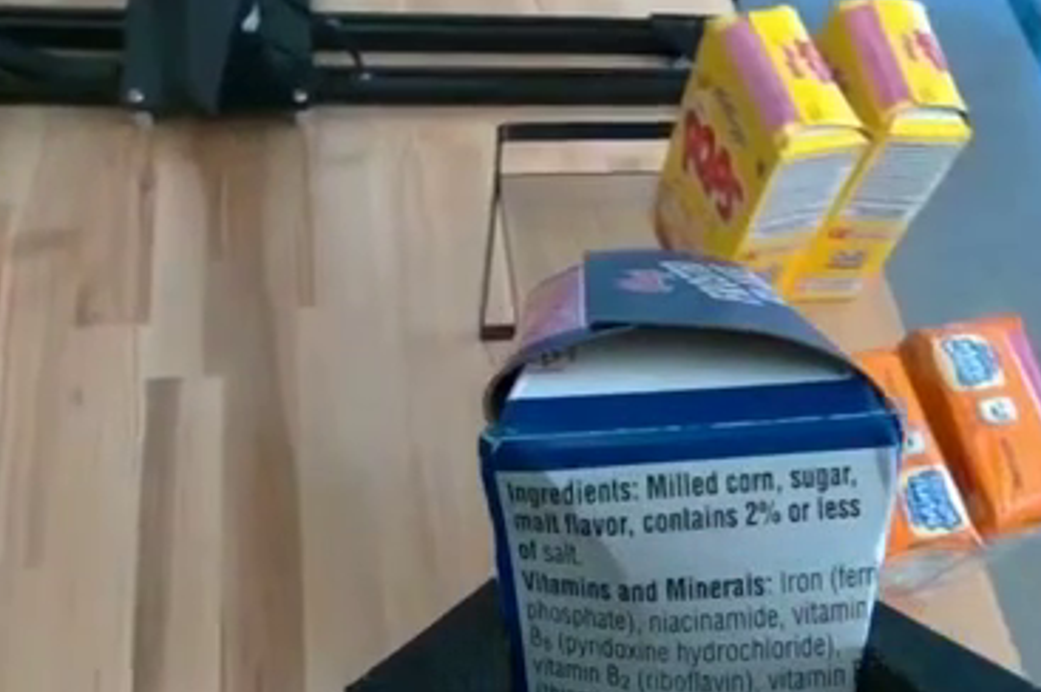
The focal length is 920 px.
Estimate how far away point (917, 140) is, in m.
0.363
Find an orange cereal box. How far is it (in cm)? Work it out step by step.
Pixel: (937, 543)
Opposite edges: (911, 387), (933, 579)
Apparent size = sqrt((933 - 911)**2 + (579 - 387)**2) = 193 px
Real size ~ 6.4 cm
Distance = focal length * real size / apparent size = 920 * 6.4 / 193 = 30.5 cm
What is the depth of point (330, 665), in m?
0.497
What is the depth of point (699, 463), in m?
0.081
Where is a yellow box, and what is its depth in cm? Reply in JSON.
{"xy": [767, 151], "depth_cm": 35.0}
